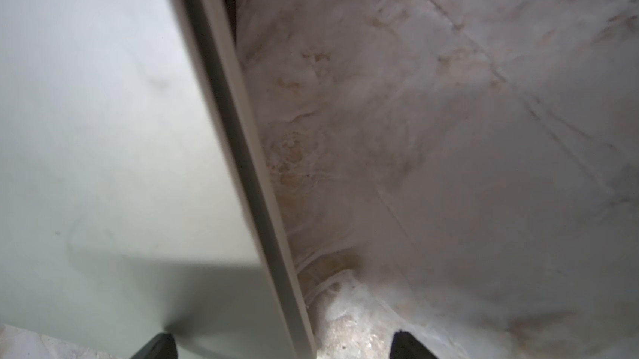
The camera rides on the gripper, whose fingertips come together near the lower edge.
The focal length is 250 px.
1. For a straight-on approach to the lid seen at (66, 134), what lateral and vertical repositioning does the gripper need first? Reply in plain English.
I'd say 0.045 m to the left and 0.076 m up.
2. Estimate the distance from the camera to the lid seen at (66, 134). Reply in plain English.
It's roughly 0.051 m from the lens.
